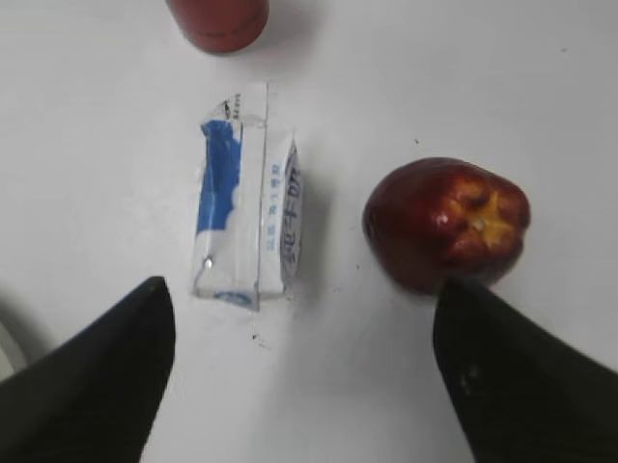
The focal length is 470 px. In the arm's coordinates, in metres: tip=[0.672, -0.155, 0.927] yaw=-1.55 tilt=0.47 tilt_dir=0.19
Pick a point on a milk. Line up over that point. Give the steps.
Milk: at (247, 221)
Going straight down, the gripper lands at: (322, 271)
Error right in the image ≈ -0.020 m
Error up in the image ≈ 0.024 m
Image right, in the arm's axes = (cos(yaw), sin(yaw)) = (cos(-1.55), sin(-1.55)) = (0.021, -1.000)
Image up, in the arm's axes = (-sin(yaw), cos(yaw)) = (1.000, 0.021)
Move = error right * image right + error up * image up = -0.020 * (0.021, -1.000) + 0.024 * (1.000, 0.021) = (0.024, 0.021) m
Goal = tip + move = (0.672, -0.155) + (0.024, 0.021) = (0.696, -0.134) m
Distance to move = sqrt(0.024^2 + 0.021^2) = 0.032 m
Lined up before the move (within 0.02 m)? 0.032 >= 0.02, so no
